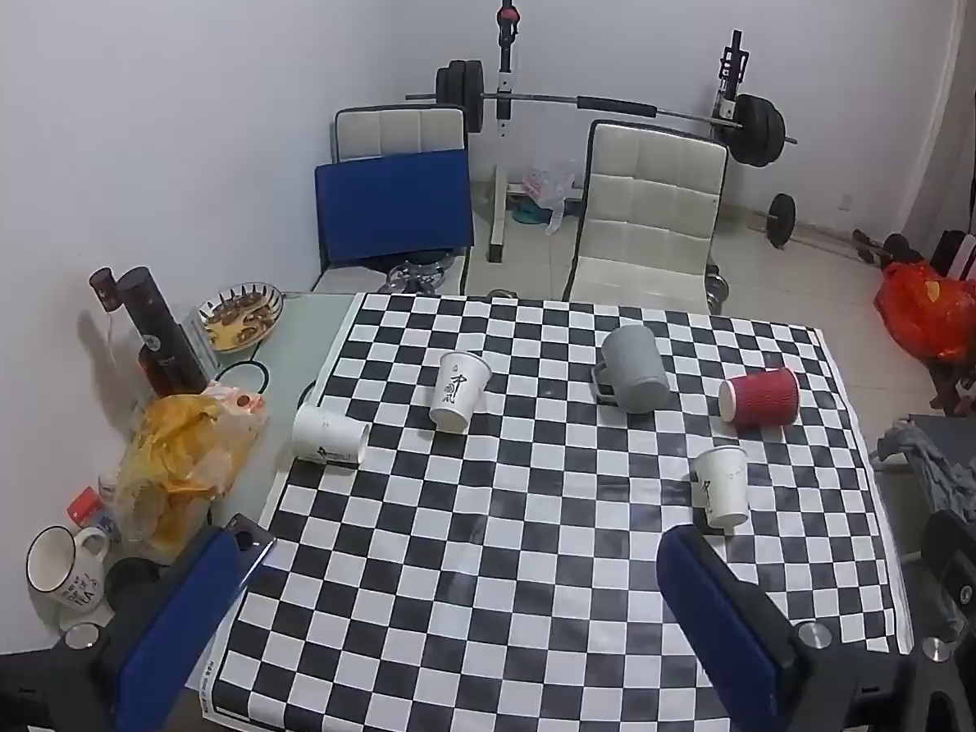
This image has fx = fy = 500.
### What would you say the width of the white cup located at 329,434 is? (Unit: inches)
3.6 inches, roughly.

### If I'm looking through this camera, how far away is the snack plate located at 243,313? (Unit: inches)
Its depth is about 32.6 inches.

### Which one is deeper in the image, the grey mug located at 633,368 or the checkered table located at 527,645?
My answer is the grey mug.

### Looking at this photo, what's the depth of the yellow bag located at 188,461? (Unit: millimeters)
Close to 449 millimeters.

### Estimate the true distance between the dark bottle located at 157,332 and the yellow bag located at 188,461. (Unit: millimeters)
Roughly 216 millimeters in a straight line.

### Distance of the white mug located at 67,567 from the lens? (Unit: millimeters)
Maybe 461 millimeters.

